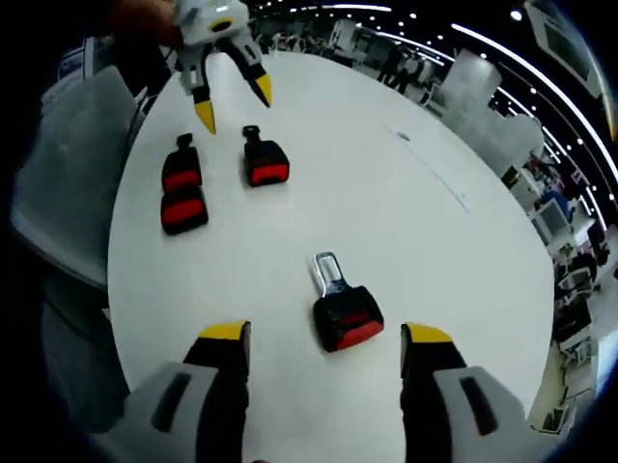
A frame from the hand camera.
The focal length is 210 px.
Tell me if pixel [370, 263] is beyond 0.4 m from the camera. Return a boolean.

false

Give me the depth of pixel [246, 286].

0.171 m or so.

Which is at less depth: pixel [196, 365] or pixel [346, 100]?

Pixel [196, 365], it seems.

I need to know which of pixel [230, 275] and pixel [261, 355] is farther from the camera.

I'd go with pixel [230, 275].

Range to pixel [458, 323]?

The depth is 0.194 m.

How distant is pixel [346, 100] from pixel [246, 286]?

approx 0.607 m

